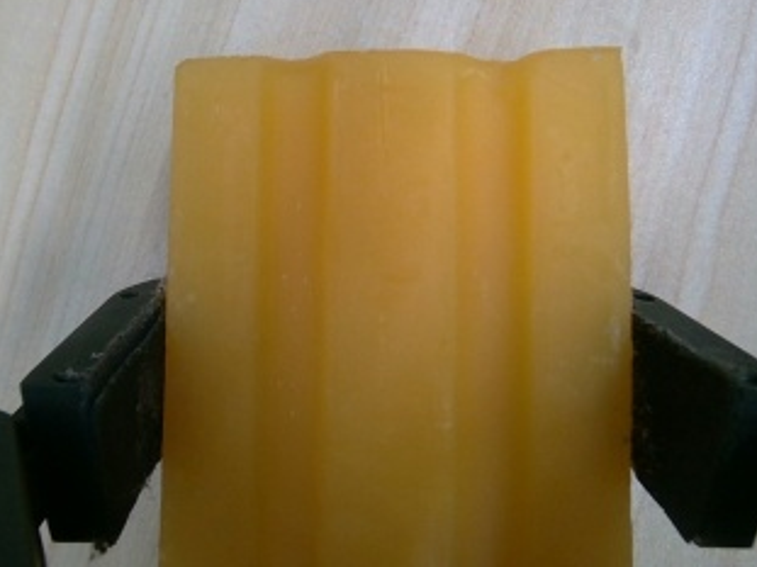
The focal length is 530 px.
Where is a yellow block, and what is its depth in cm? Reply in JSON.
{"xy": [397, 312], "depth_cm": 7.2}
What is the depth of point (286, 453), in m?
0.074
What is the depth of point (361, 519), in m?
0.072
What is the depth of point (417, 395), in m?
0.073
